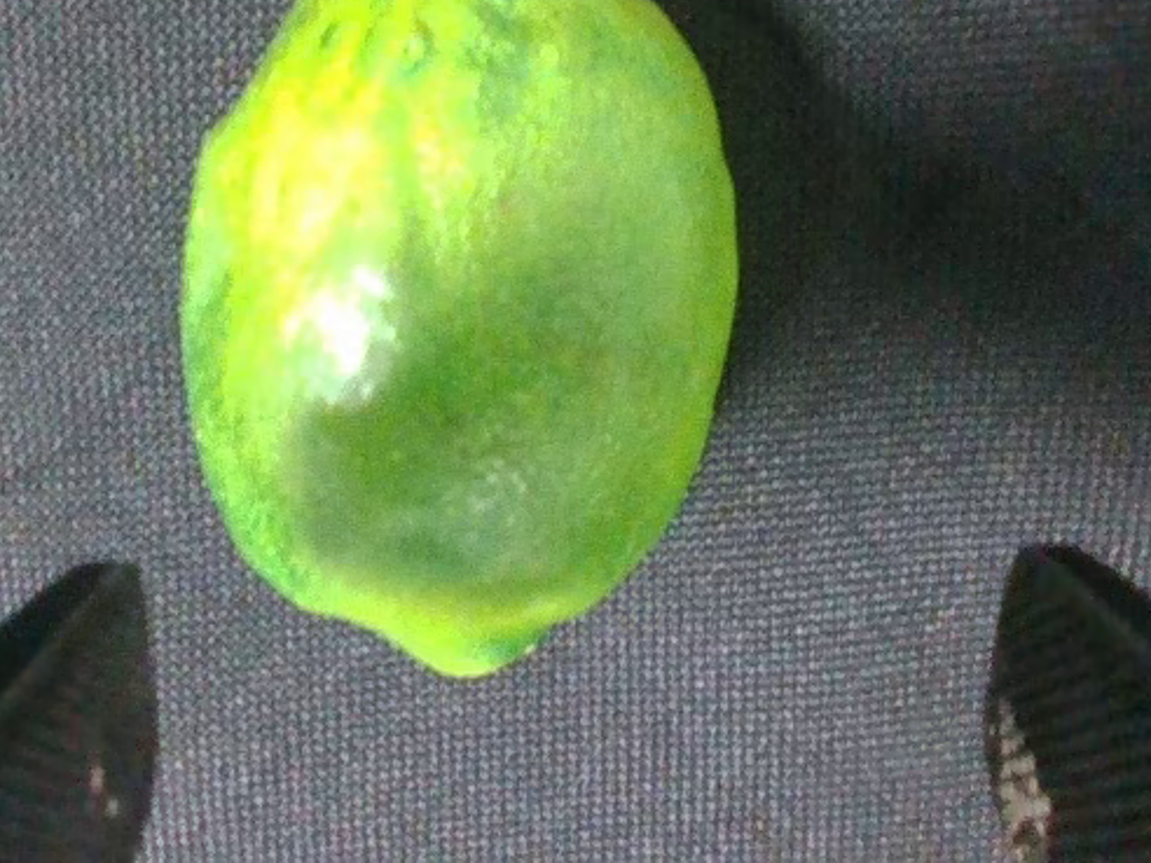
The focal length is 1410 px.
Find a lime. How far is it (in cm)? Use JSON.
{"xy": [459, 265], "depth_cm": 13.8}
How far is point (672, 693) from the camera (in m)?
0.21
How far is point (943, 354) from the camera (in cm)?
19.6
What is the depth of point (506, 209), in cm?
13.9
